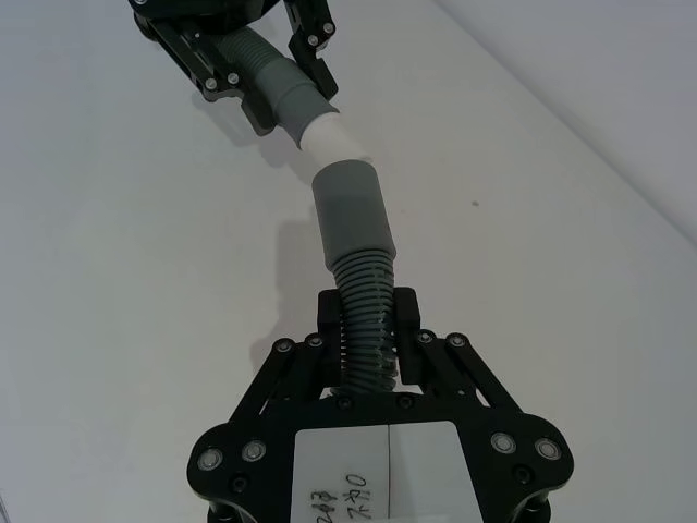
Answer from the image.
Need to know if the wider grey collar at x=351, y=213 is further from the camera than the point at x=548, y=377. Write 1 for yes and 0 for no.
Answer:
0
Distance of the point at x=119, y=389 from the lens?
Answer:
about 19.2 cm
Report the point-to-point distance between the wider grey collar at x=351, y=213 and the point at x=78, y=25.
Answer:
about 26.7 cm
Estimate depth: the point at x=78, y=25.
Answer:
about 29.1 cm
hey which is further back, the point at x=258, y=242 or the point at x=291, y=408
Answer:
the point at x=258, y=242
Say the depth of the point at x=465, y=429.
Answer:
about 10.8 cm
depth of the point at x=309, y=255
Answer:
about 24.1 cm
